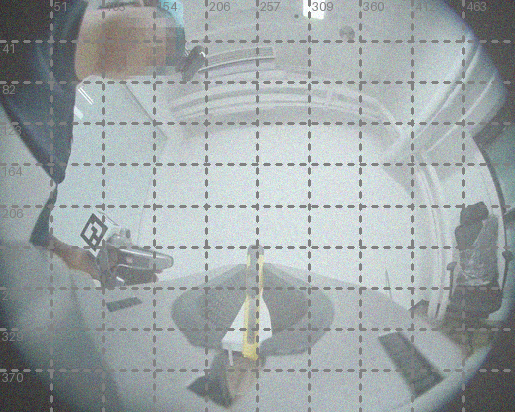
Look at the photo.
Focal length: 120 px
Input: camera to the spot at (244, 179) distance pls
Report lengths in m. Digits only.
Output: 1.30
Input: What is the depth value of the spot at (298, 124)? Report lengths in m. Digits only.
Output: 1.56
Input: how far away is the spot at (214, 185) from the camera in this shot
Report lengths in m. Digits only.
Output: 1.30
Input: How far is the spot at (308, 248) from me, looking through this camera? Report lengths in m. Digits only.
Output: 1.01
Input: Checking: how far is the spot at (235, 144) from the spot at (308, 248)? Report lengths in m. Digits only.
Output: 1.48
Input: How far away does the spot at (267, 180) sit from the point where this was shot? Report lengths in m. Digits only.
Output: 1.27
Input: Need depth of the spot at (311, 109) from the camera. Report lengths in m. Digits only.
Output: 1.69
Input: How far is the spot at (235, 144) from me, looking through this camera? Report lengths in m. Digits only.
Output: 1.49
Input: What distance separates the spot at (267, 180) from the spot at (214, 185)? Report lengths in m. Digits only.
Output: 0.60
